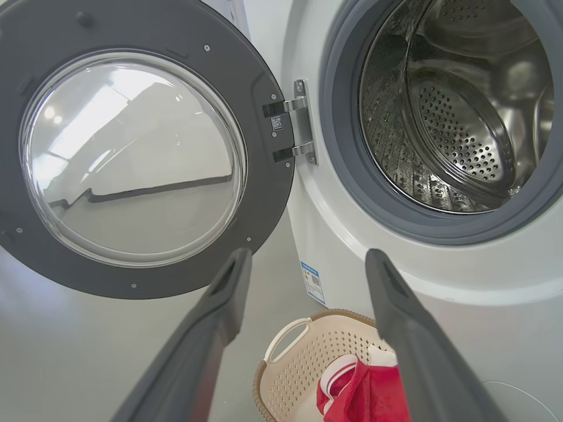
camera-to-spot at pixel (351, 367) distance (metres) ... 0.389
more remote of the spot at pixel (493, 130) and the spot at pixel (411, 249) ... spot at pixel (493, 130)
the spot at pixel (445, 305) z distance from camera (metres) ... 0.369
the spot at pixel (263, 313) distance from viewpoint (metres) ... 0.722
closer to camera (the spot at pixel (75, 222) vs the spot at pixel (126, 284)) ... spot at pixel (75, 222)
